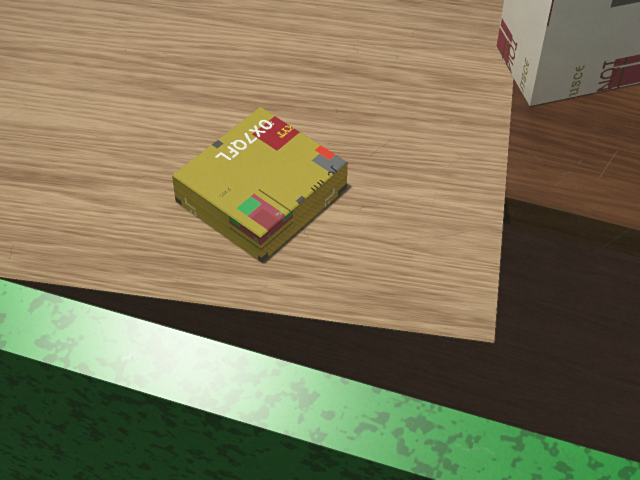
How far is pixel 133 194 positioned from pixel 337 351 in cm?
74.5

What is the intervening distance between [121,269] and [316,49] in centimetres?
23.0

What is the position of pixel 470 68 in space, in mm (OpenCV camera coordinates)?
(106, -121, 810)

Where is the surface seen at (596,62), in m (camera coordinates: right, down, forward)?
(0.185, -0.119, 0.771)

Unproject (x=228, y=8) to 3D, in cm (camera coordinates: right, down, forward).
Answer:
(-6.7, -17.1, 84.8)

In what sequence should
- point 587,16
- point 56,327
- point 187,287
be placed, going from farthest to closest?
point 587,16
point 187,287
point 56,327

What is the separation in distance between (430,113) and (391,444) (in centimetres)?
52.3

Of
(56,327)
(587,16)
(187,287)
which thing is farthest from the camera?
(587,16)

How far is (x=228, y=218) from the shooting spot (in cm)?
69.3

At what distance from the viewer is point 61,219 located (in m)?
0.720

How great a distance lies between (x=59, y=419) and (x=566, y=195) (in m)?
0.485

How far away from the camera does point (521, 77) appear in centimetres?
78.9

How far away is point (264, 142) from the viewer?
72.7 centimetres

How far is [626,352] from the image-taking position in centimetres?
144.8

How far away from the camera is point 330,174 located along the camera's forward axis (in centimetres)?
71.1

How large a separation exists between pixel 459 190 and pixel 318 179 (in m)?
0.096

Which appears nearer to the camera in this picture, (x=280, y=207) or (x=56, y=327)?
(x=56, y=327)

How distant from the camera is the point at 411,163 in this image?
75.2 centimetres

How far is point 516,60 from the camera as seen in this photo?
2.594ft

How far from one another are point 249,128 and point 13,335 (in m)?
0.448

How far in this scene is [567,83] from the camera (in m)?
0.779

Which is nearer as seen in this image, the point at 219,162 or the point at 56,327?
the point at 56,327
